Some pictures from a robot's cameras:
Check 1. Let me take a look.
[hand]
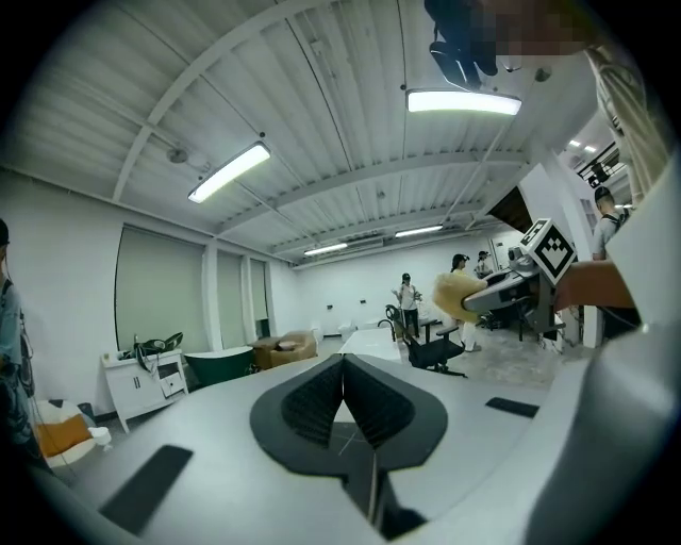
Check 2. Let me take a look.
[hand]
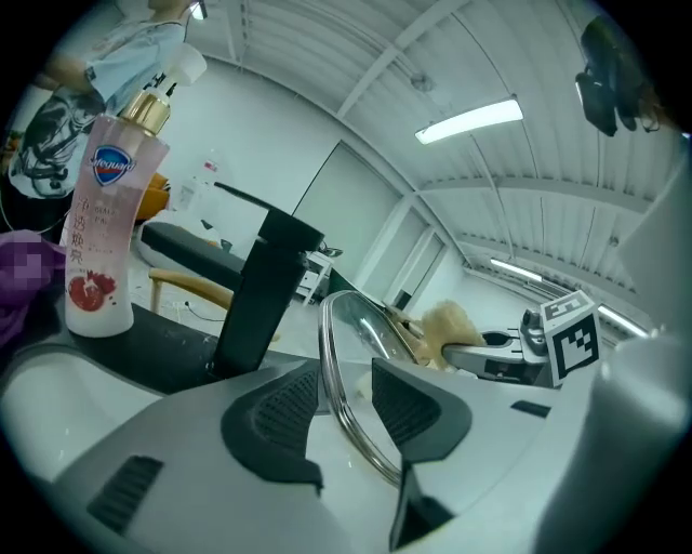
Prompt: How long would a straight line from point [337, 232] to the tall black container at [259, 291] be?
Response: around 2.71 meters

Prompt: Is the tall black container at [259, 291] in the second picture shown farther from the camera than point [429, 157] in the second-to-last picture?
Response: no

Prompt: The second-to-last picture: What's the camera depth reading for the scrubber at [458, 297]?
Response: around 0.24 meters

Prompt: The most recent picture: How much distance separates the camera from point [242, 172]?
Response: around 1.79 meters

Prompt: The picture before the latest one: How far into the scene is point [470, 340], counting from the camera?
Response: around 2.23 meters

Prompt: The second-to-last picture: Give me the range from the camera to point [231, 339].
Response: around 2.78 meters

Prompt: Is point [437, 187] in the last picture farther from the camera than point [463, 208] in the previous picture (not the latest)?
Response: no

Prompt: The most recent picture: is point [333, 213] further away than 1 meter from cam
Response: yes

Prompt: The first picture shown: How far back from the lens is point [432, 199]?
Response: around 2.86 meters

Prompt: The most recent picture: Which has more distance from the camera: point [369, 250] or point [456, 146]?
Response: point [369, 250]

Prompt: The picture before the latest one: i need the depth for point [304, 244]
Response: around 4.07 meters

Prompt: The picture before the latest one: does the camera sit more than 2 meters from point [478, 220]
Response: yes

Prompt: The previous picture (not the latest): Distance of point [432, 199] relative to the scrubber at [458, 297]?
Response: around 3.51 meters

